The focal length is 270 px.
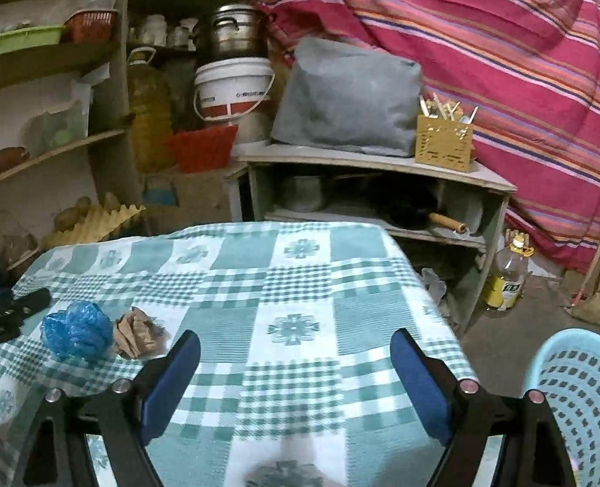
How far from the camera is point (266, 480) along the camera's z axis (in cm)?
12.1

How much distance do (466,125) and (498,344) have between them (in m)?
0.77

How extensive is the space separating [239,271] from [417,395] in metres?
0.29

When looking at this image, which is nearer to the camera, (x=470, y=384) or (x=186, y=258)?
(x=470, y=384)

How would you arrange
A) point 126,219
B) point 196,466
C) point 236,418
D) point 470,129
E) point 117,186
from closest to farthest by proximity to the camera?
1. point 196,466
2. point 236,418
3. point 470,129
4. point 126,219
5. point 117,186

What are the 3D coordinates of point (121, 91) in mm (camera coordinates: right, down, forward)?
(-531, -468, 577)

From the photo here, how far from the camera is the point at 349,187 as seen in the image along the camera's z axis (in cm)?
95.5

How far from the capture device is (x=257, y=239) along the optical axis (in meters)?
0.40

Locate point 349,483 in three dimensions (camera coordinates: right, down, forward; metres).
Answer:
(0.033, 0.151, 0.116)

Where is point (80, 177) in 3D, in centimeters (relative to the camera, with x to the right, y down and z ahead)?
(-78.7, -25.3, 70.7)

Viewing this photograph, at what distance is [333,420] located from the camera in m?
0.16

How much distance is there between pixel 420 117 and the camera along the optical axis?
0.60m

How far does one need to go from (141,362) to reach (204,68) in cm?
95.8

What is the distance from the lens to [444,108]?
60.1cm

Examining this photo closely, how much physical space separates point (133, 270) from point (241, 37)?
849mm

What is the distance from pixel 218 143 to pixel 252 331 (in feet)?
2.14

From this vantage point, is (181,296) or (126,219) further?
(126,219)

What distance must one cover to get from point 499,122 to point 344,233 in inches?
34.70

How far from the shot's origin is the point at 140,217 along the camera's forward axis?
0.75 m

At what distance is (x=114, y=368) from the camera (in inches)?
7.59

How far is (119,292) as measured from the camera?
0.30 meters

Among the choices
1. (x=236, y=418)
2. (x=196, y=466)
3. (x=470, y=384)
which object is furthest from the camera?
(x=236, y=418)

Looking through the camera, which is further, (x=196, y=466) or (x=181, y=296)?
(x=181, y=296)
